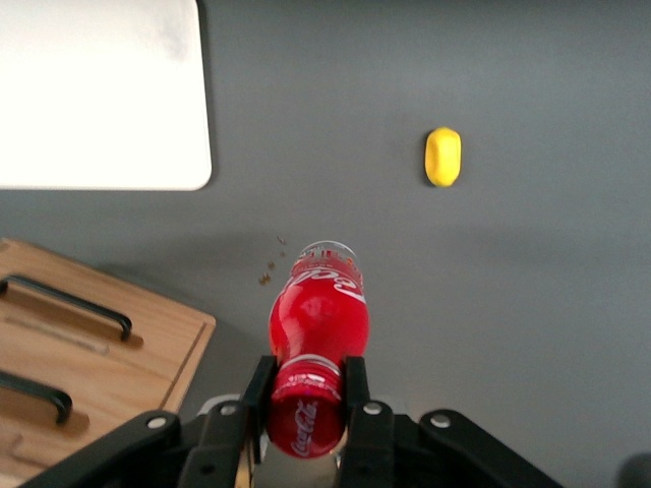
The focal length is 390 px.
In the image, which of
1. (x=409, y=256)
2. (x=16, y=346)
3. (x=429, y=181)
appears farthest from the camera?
(x=409, y=256)

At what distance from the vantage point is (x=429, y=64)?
529 mm

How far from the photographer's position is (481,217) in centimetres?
61.0

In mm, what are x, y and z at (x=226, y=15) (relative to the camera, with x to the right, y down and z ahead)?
(-133, -294, 498)

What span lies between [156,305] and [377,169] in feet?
1.302

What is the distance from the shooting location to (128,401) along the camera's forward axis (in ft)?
1.450

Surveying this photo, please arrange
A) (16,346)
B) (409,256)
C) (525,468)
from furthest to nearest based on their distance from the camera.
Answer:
(409,256) > (16,346) > (525,468)

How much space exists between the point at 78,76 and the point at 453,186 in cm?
54.2

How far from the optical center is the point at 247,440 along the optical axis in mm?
109

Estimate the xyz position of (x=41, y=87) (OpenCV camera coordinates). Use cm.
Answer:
(-38.5, -20.9, 51.8)

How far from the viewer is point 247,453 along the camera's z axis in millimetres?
111

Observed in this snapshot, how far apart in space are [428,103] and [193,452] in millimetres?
549

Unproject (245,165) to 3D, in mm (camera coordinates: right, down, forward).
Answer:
(-122, -115, 567)

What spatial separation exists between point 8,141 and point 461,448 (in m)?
0.683

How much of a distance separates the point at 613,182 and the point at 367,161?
0.386 meters

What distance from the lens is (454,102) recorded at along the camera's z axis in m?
0.548

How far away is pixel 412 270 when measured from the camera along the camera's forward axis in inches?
25.11

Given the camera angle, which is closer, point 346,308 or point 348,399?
point 348,399

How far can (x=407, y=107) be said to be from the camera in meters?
0.547

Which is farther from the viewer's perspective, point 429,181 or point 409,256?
point 409,256

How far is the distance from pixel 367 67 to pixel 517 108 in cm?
22.2

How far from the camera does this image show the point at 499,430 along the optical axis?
2.526 ft

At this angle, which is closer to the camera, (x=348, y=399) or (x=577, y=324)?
(x=348, y=399)
